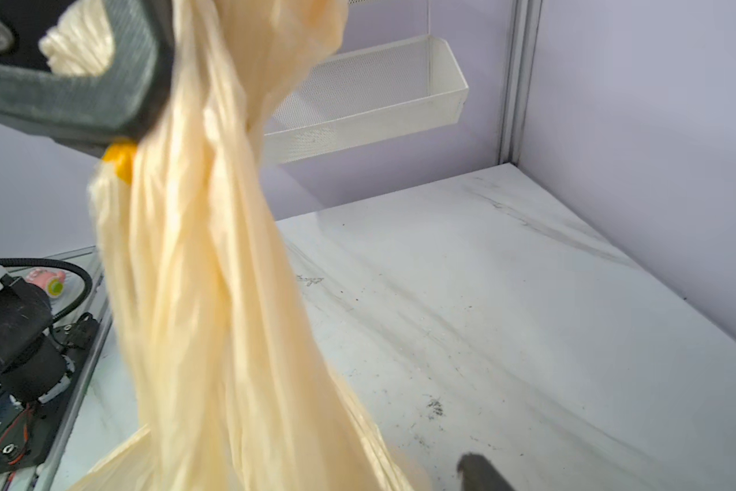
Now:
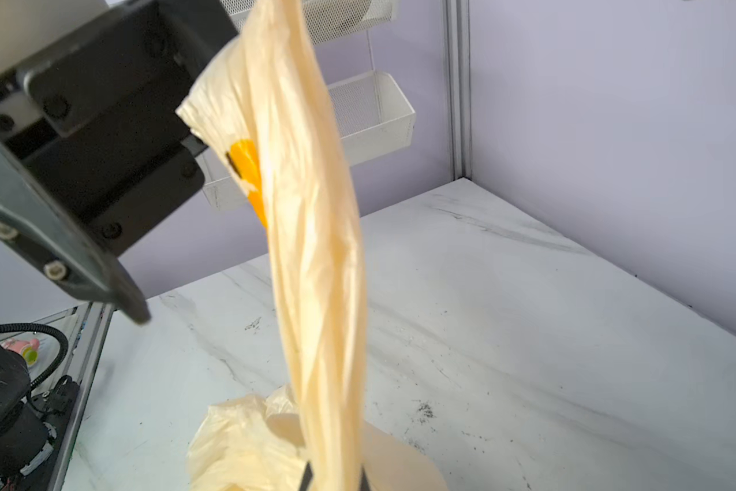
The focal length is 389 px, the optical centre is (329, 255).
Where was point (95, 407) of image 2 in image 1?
[112, 347]
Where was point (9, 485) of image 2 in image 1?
[28, 410]
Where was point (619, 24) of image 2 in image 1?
[726, 12]
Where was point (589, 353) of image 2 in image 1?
[619, 376]
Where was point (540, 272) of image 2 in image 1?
[578, 280]
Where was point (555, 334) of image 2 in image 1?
[585, 350]
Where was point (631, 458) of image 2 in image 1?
out of view
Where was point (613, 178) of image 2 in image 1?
[681, 190]
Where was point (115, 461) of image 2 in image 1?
[127, 403]
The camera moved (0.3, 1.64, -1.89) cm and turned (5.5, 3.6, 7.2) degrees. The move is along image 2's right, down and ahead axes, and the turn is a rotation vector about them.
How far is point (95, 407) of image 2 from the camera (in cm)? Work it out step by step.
Match in image 1: (112, 347)
Lens distortion: small, but non-square pixels can throw off triangulation
Depth ≈ 51.4 cm
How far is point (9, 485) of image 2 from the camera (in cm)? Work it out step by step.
Match in image 1: (28, 410)
Lens distortion: small, but non-square pixels can throw off triangulation
Depth ≈ 43.3 cm
